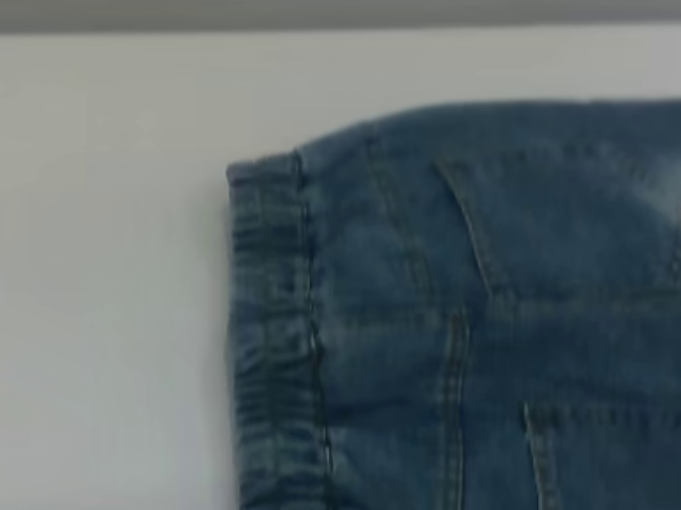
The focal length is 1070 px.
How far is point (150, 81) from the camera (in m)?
0.68
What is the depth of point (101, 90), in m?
0.67
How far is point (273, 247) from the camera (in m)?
0.58
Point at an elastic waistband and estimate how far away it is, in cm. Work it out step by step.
Position in the image: (282, 449)
Opposite edges: (232, 367), (320, 359)
Apparent size = sqrt((320 - 232)^2 + (367 - 359)^2) = 88 px
Real size ≈ 4.3 cm
Distance = focal length * real size / apparent size = 1070 * 4.3 / 88 = 52.3 cm
